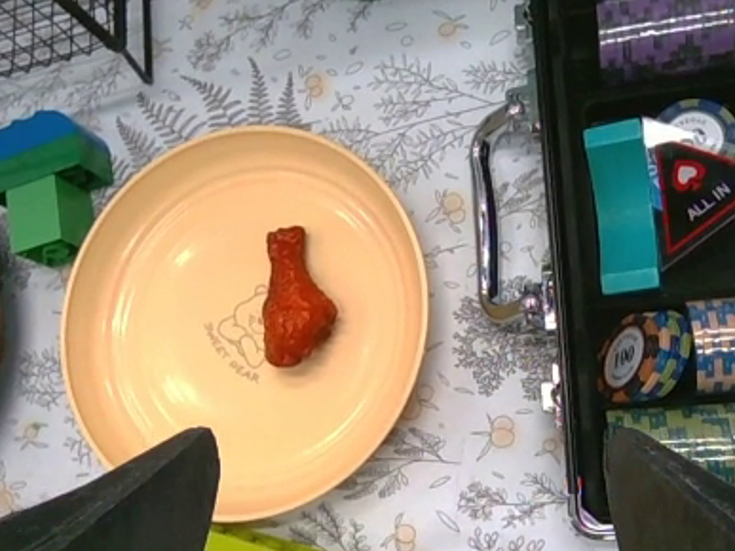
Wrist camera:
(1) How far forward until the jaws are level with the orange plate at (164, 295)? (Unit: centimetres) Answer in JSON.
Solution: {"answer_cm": 20.1}
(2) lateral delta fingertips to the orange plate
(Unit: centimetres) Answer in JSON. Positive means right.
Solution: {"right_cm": -13.6}
